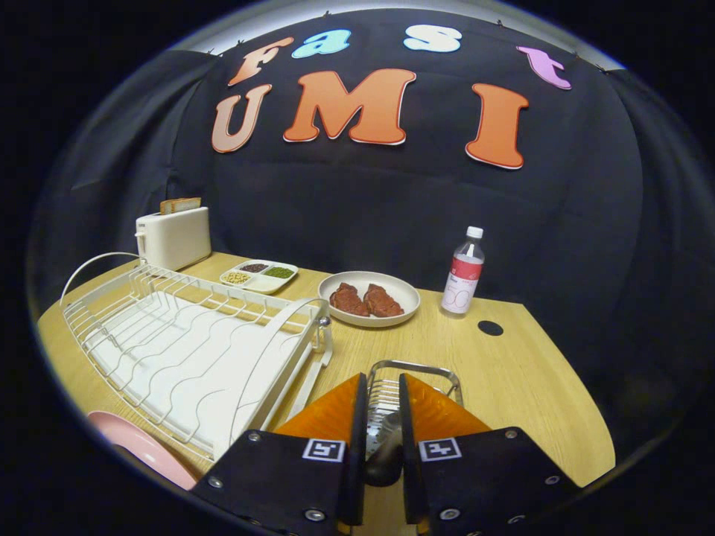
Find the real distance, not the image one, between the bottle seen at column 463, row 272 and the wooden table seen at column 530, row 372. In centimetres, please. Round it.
around 23 cm
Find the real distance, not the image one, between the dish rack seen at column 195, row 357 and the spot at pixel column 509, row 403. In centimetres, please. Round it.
around 38 cm
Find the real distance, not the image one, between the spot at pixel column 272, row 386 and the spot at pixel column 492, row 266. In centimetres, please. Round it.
around 57 cm
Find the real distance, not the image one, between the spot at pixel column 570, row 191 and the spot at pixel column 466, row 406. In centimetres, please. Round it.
around 62 cm
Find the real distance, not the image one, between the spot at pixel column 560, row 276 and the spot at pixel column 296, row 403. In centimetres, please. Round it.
around 69 cm
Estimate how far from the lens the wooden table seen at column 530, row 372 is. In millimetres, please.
around 255 mm
